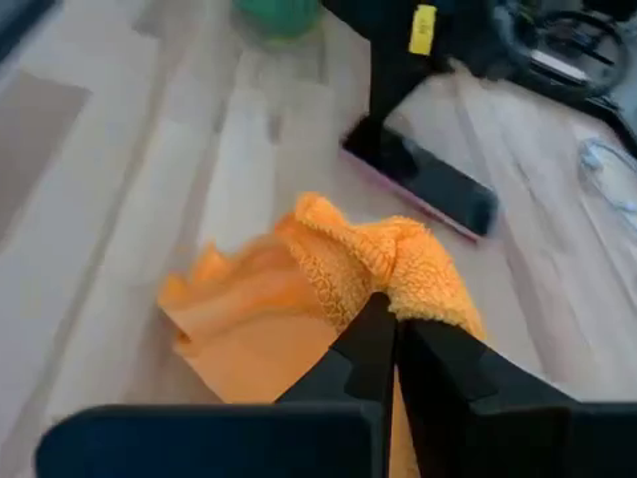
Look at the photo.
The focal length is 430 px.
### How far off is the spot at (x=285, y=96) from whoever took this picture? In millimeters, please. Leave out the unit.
402

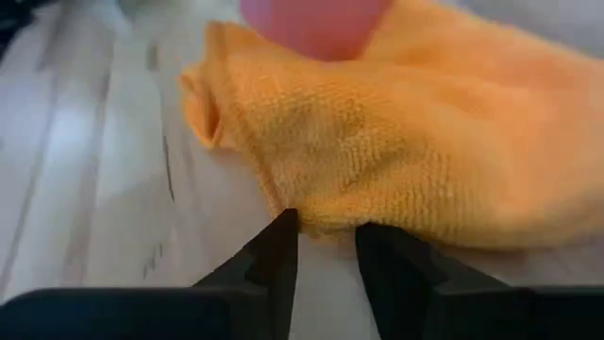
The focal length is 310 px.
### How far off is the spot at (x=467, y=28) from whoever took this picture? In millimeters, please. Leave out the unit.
149

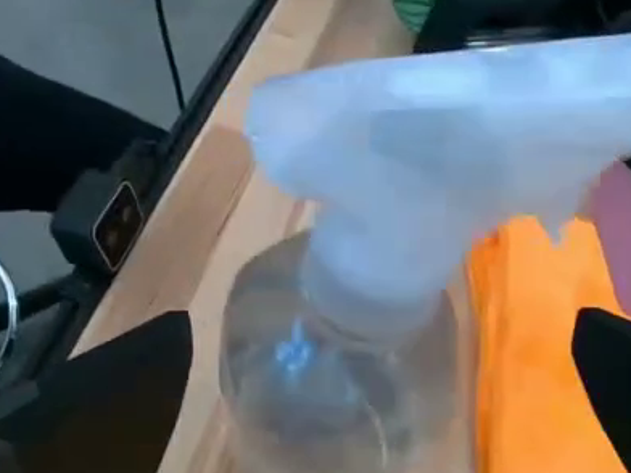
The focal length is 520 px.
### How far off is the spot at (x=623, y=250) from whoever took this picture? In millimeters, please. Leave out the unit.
241

